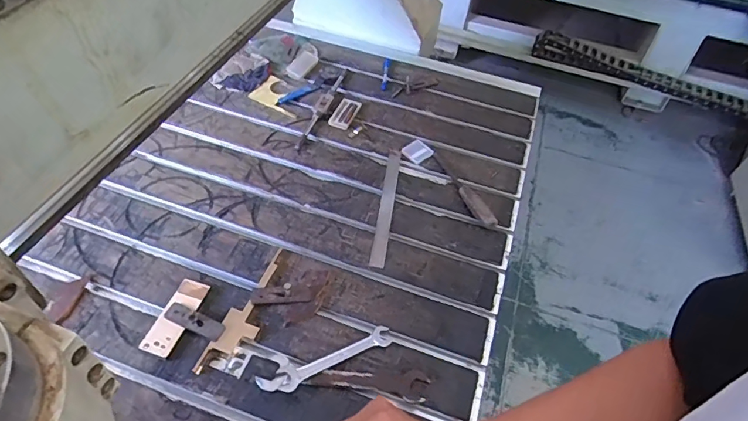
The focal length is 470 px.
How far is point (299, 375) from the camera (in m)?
0.72
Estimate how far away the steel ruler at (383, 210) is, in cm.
95.8
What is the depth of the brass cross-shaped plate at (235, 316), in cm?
77.6
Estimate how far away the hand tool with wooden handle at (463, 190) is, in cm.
98.9
